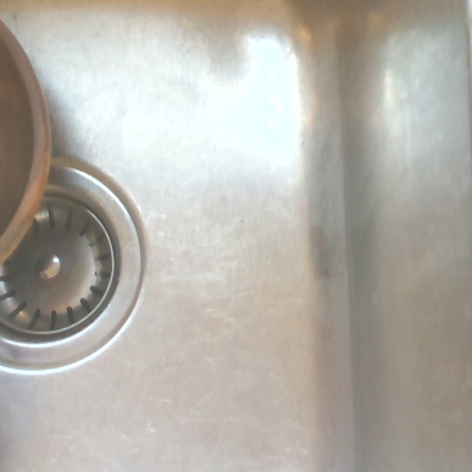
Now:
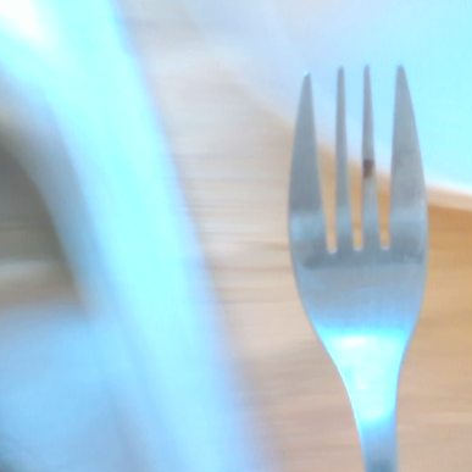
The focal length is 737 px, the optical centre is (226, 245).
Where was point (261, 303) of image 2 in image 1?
out of view
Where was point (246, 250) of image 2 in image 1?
out of view
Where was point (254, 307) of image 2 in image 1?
out of view
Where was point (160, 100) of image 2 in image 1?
out of view
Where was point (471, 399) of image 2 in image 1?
out of view
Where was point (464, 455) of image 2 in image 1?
out of view
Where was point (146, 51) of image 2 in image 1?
out of view
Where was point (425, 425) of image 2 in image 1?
out of view
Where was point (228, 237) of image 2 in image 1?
out of view
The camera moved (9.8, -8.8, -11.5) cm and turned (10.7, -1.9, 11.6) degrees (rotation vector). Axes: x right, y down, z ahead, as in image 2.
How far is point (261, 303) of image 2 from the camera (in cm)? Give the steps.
In image 1: out of view, so can't triangulate
Depth by eye ≈ 33.5 cm
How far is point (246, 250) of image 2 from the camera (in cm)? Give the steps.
In image 1: out of view, so can't triangulate
Depth by eye ≈ 33.2 cm
